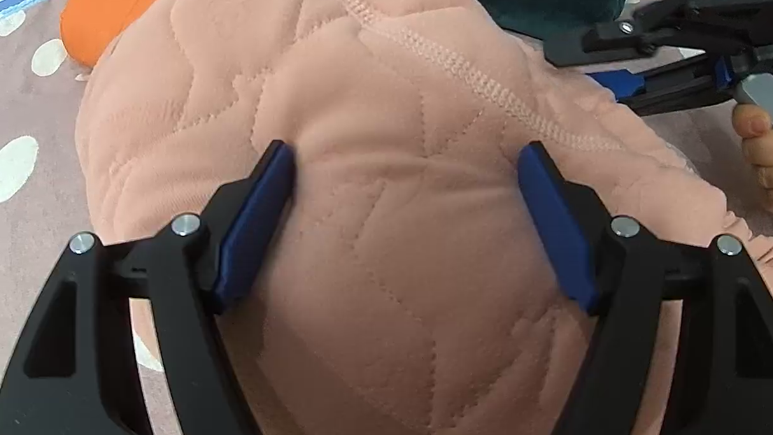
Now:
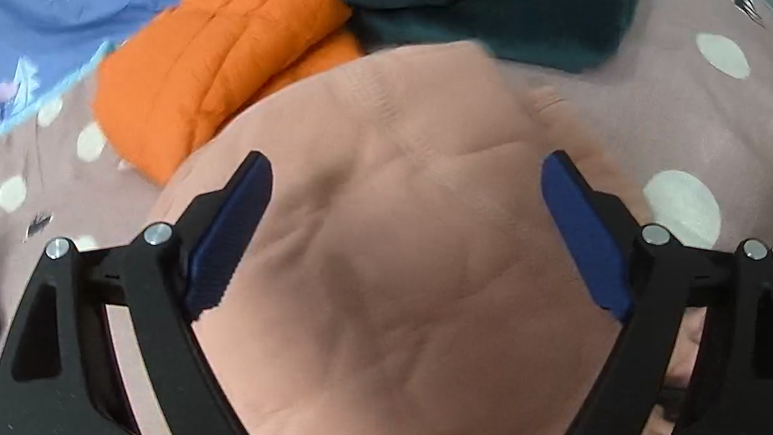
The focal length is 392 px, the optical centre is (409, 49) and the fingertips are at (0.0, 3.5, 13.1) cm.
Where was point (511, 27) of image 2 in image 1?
out of view
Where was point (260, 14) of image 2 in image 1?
out of view
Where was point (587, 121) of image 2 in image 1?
[563, 100]
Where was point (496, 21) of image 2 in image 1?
out of view
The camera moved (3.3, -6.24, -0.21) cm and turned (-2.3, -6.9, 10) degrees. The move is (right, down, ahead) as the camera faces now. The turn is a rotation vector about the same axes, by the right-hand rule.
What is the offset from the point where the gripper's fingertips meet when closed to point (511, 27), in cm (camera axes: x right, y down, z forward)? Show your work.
Same point in image 1: out of view, so can't triangulate
Estimated depth ≈ 35.1 cm
Right of the camera ≈ 9.4 cm
Down from the camera ≈ -2.0 cm
Offset = (right, down, depth) - fingertips = (9.4, -2.0, 35.1) - (0.0, 3.5, 13.1) = (9.4, -5.5, 22.0) cm
Between the fingers? no
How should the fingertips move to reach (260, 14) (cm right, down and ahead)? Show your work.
Same point in image 1: out of view, so can't triangulate
Estimated depth ≈ 33.2 cm
Right of the camera ≈ -13.3 cm
Down from the camera ≈ -3.1 cm
Offset = (right, down, depth) - fingertips = (-13.3, -3.1, 33.2) - (0.0, 3.5, 13.1) = (-13.3, -6.6, 20.1) cm
Between the fingers? no
